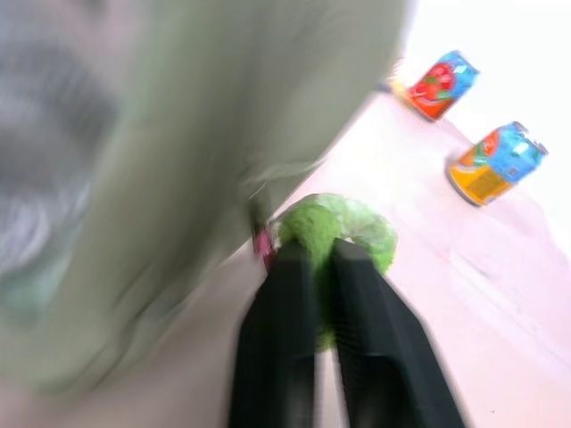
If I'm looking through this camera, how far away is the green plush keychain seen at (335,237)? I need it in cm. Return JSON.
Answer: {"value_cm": 9.2}
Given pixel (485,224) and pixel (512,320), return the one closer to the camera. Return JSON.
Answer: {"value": "pixel (512,320)"}
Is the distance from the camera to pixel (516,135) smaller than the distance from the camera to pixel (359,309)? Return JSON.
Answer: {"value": false}
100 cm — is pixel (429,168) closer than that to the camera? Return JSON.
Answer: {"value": true}
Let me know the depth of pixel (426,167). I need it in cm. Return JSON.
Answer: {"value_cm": 39.4}
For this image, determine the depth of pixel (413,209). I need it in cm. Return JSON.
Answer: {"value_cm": 31.8}
